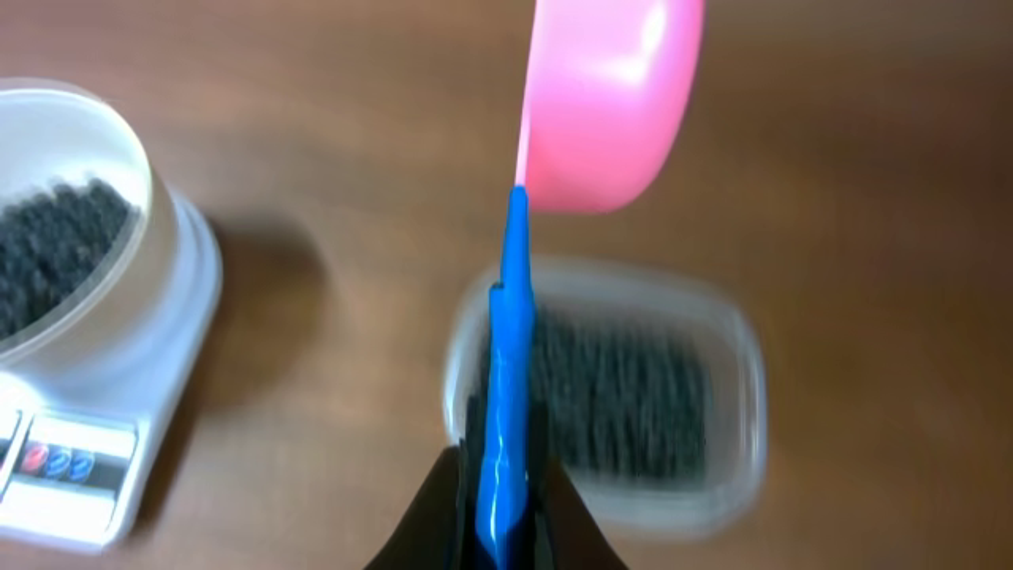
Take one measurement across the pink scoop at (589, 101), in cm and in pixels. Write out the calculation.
True size: about 3.7 cm
Edges: (526, 95), (682, 111)
Size in the image = sqrt((682 - 526)^2 + (111 - 95)^2) = 157 px
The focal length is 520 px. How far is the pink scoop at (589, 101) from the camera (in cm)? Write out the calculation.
Distance from the camera = focal length * true size / size in the image = 520 * 3.7 / 157 = 12.3 cm
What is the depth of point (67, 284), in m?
0.302
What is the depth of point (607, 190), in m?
0.128
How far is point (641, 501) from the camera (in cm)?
25.2
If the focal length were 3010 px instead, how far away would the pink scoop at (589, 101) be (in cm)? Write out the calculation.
Distance from the camera = focal length * true size / size in the image = 3010 * 3.7 / 157 = 70.9 cm
